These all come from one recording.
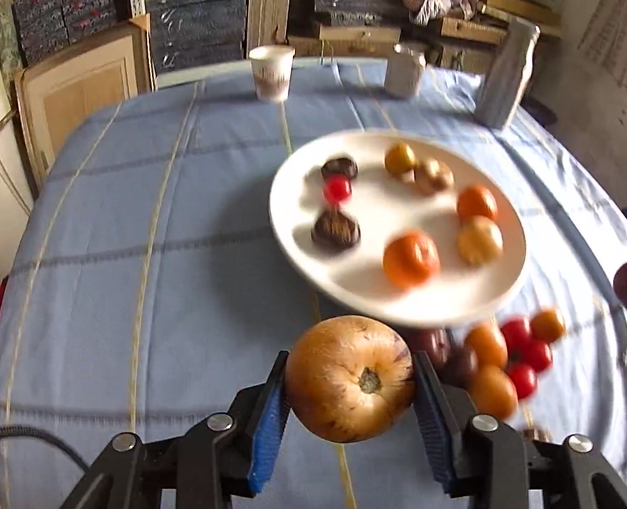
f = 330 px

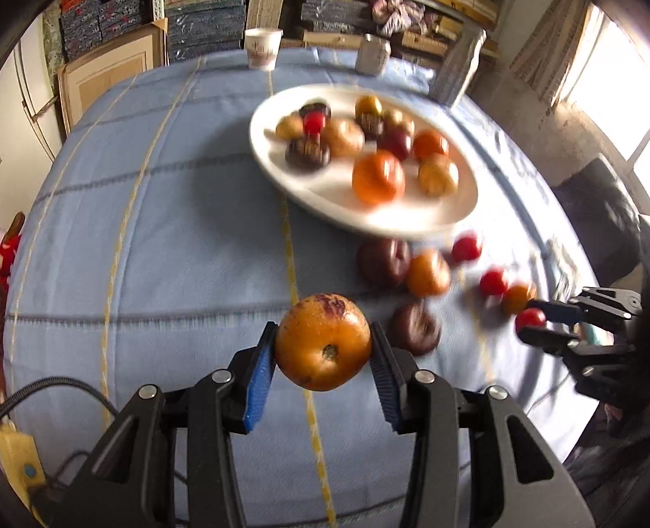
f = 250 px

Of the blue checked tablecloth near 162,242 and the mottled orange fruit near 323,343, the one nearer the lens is the mottled orange fruit.
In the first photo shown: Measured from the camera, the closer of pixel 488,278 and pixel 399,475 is pixel 399,475.
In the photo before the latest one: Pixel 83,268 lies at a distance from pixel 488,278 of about 40.8 cm.
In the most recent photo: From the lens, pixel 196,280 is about 17.5 cm away.
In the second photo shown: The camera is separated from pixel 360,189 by 20.3 cm.
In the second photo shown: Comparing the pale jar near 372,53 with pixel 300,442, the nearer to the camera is pixel 300,442.
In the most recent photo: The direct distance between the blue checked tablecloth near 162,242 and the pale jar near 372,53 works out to 51.2 cm.
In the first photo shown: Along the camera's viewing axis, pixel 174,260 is 29.9 cm out.
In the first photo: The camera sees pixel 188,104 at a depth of 51.0 cm.
